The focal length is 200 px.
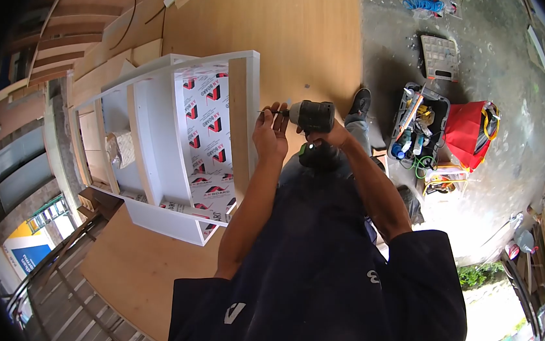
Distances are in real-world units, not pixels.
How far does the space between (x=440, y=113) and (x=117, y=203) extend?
293.5 centimetres

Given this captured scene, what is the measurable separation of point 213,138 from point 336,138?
108.9 centimetres

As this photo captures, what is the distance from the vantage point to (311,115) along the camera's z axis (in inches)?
16.22

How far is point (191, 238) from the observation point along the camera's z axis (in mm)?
776

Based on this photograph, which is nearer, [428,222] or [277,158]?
[277,158]

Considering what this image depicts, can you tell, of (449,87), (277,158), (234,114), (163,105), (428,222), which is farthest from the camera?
(428,222)

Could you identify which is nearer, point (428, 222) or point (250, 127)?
point (250, 127)

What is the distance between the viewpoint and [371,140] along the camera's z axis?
115.5 centimetres

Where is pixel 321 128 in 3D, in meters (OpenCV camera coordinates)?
(0.107, -0.092, 0.425)

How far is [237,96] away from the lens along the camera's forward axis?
48.2cm

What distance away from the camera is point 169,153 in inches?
26.11

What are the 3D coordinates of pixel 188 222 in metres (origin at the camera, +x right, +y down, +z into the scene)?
(-0.348, 0.208, 0.756)

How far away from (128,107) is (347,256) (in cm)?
81.6

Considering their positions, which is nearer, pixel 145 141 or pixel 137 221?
pixel 145 141

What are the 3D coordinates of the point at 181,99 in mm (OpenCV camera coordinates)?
(-666, -513, 1286)

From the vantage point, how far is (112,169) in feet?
2.444

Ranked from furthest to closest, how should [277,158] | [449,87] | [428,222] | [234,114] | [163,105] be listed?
[428,222], [449,87], [163,105], [234,114], [277,158]

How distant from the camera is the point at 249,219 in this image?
385mm

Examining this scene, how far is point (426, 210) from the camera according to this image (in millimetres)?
1145

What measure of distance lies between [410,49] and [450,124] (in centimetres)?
53.3

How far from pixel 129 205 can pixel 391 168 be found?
158.5cm

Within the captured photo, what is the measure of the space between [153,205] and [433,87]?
1661 mm

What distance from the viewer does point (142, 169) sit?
68.4 cm
